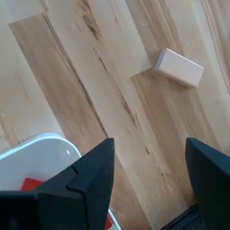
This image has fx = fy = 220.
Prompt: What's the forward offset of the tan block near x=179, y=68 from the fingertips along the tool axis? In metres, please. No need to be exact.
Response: 0.19 metres

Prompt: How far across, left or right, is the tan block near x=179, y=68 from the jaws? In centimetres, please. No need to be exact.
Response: 5 centimetres to the right

